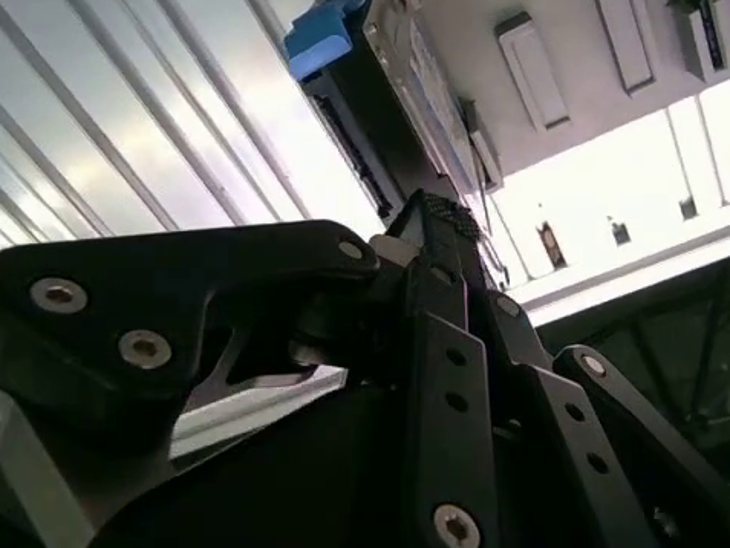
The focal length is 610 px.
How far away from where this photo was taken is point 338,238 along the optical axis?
113mm

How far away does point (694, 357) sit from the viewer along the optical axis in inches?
56.47

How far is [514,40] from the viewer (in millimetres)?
280

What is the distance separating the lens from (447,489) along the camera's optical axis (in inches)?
2.66

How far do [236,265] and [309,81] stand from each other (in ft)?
0.272

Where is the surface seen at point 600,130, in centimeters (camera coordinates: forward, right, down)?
(31.0, 12.3, -7.5)

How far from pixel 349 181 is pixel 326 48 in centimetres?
20.4

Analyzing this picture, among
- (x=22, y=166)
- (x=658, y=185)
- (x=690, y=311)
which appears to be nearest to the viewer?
(x=658, y=185)

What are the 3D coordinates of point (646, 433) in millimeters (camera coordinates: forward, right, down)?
(101, 48, 27)

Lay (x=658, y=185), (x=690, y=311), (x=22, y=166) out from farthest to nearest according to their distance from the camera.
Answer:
(x=690, y=311) > (x=22, y=166) > (x=658, y=185)

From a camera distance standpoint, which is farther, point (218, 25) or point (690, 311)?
point (690, 311)

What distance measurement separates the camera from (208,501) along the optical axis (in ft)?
0.211

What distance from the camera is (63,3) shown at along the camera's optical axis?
30.5cm

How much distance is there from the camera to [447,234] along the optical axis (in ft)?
0.460

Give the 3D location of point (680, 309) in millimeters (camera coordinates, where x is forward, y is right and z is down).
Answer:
(1369, 732, 83)

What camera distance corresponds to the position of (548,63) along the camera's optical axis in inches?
11.29

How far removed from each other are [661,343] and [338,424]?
1.518 meters

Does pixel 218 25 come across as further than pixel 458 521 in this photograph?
Yes

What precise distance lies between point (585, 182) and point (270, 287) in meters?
0.284

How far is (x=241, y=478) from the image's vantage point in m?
0.069

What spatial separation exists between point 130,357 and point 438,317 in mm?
48

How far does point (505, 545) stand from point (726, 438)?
5.955ft

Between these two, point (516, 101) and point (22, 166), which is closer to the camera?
point (516, 101)
